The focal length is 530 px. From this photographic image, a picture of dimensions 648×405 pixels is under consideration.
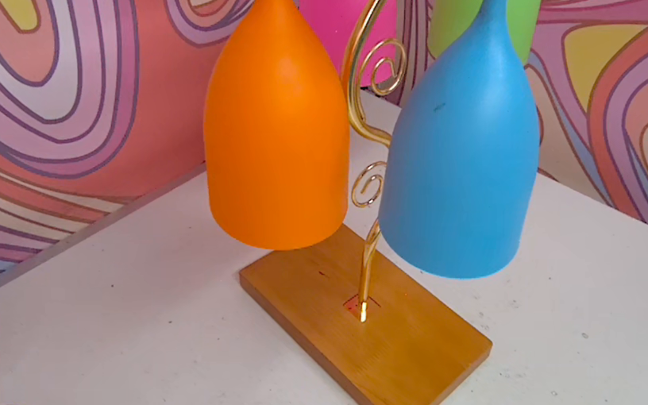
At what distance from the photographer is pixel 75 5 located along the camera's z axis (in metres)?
0.539

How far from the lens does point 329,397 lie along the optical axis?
1.407 feet

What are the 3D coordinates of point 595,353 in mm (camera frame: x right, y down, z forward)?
(253, 131, 457)

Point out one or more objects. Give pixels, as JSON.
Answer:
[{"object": "wine glass rack", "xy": [395, 341]}]

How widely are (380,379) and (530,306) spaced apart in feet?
0.603

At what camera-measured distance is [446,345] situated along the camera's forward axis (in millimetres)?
442

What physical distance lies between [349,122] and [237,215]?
0.255 feet

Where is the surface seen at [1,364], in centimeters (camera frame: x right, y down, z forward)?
(-26.1, 12.8, 46.0)

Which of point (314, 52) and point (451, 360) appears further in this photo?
point (451, 360)

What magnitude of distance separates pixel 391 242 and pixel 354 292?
0.202 m

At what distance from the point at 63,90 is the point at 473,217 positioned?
0.445 metres

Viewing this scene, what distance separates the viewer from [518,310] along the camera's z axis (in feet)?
1.633

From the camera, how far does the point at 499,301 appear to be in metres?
0.508

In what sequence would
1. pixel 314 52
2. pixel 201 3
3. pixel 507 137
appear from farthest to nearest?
1. pixel 201 3
2. pixel 314 52
3. pixel 507 137

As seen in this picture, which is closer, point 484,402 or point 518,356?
point 484,402

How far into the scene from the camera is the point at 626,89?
0.620 m

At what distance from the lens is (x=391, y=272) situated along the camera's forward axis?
50.8cm

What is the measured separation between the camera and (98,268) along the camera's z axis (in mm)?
544
